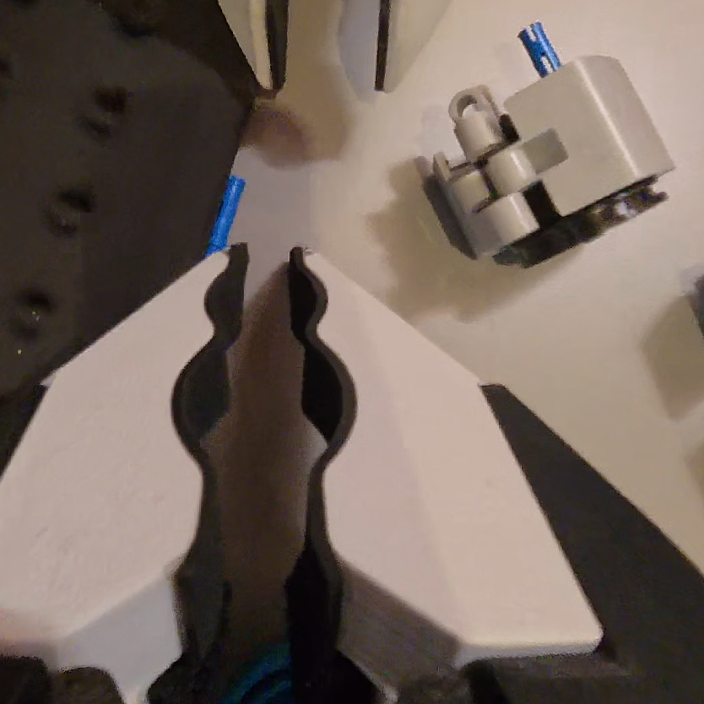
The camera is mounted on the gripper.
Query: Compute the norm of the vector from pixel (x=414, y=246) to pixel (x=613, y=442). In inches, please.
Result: 2.5 inches
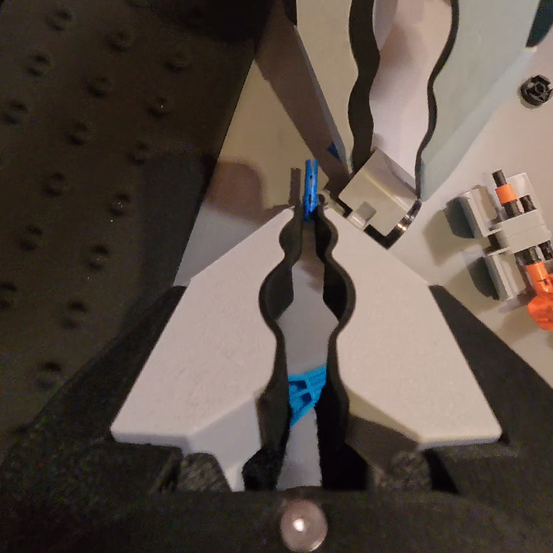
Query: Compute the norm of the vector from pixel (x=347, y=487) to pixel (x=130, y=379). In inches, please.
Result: 5.2 inches
